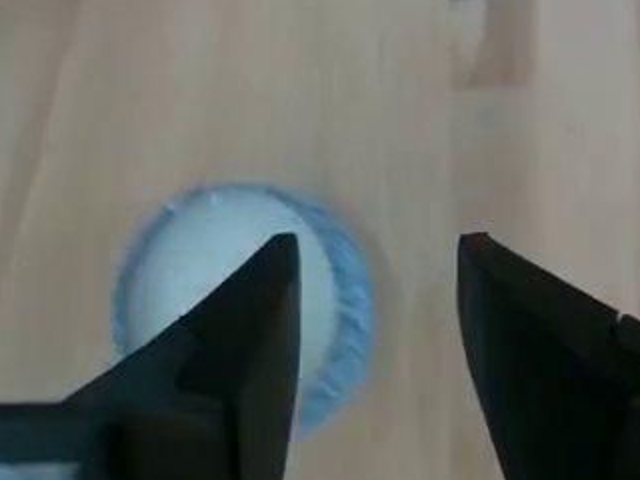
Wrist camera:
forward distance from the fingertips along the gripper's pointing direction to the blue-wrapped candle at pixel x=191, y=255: 1.5 in.
